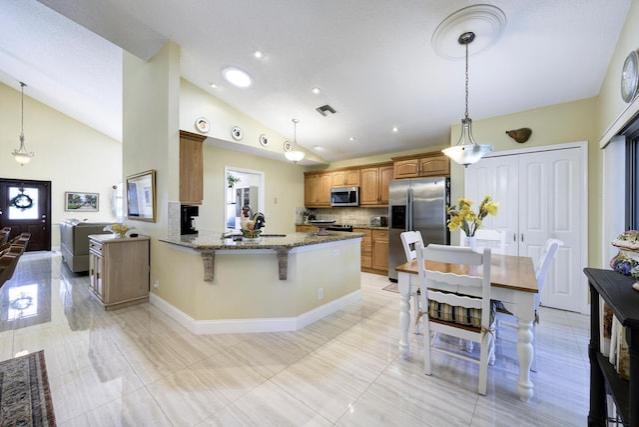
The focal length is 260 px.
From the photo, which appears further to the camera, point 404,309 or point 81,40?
point 81,40

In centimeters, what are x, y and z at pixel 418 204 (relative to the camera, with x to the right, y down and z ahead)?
(167, -15, 434)

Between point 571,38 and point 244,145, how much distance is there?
4.20m

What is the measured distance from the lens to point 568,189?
314cm

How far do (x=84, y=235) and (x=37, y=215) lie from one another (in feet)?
14.3

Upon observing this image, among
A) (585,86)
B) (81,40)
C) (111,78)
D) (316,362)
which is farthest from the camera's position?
(111,78)

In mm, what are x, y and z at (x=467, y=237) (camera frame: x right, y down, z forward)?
(1383, 224, 2406)

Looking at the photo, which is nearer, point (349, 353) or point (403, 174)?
point (349, 353)

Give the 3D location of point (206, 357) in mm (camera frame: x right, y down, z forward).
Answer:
(-952, 1208, 2166)

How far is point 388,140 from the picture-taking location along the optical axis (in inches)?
188

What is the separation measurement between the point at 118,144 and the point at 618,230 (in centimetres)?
1124

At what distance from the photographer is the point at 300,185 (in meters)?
6.49

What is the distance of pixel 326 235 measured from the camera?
3225 mm

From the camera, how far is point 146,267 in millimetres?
3479

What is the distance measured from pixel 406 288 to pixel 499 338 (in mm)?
1235

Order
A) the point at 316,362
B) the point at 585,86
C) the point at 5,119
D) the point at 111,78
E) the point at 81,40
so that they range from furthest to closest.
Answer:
the point at 5,119 > the point at 111,78 > the point at 81,40 > the point at 585,86 > the point at 316,362

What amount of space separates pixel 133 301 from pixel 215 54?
10.8 ft

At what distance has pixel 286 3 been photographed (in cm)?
235

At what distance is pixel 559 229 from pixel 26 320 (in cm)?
630

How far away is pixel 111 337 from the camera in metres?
2.49

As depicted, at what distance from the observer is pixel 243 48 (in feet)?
9.82

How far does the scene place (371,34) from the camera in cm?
252

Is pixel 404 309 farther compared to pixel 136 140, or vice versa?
pixel 136 140
